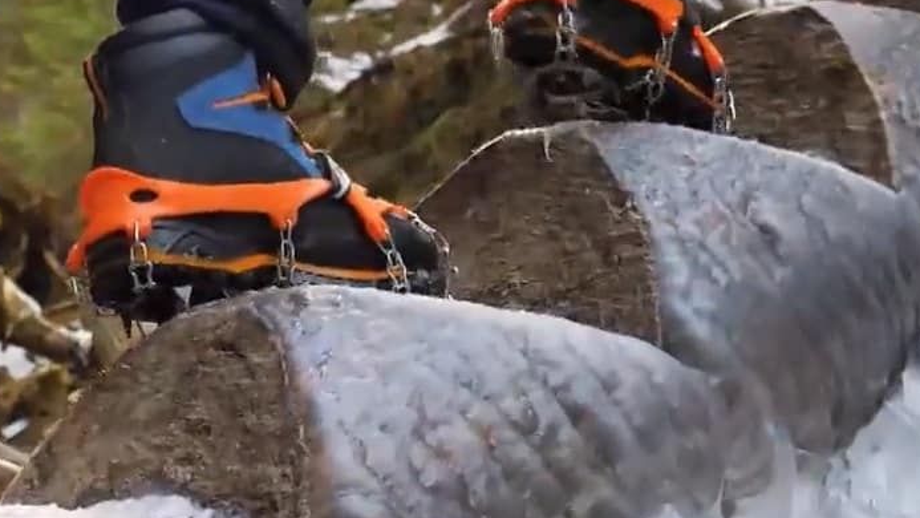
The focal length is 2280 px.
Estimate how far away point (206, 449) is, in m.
1.446
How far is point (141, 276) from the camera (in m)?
1.749
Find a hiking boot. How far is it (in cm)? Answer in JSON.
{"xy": [219, 187], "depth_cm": 175.7}
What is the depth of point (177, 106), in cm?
176.4
